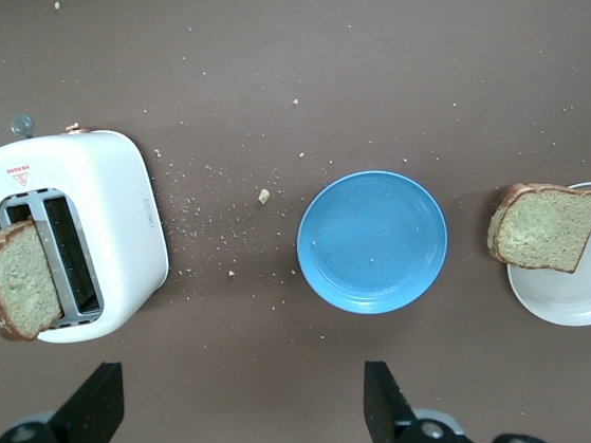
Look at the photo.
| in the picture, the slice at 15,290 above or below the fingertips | above |
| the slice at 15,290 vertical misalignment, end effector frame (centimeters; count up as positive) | -3 |
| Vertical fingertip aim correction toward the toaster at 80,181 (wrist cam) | up |
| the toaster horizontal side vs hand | left |
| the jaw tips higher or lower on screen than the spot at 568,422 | higher |
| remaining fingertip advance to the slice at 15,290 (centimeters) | 21 |
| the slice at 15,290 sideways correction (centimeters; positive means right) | -23 |
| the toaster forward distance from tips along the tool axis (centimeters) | 25 |
